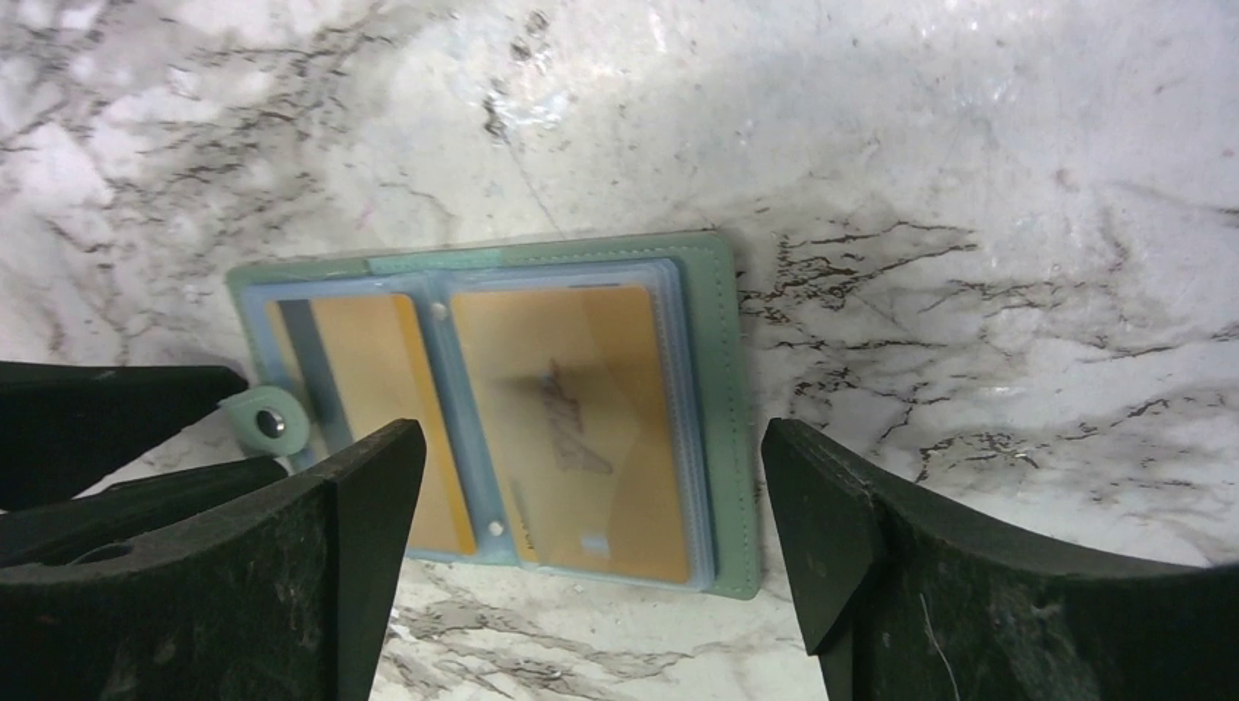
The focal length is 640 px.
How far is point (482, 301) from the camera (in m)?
0.17
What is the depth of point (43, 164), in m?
0.21
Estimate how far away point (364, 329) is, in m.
0.18
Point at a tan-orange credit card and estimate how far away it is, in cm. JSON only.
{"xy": [561, 342], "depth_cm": 16.7}
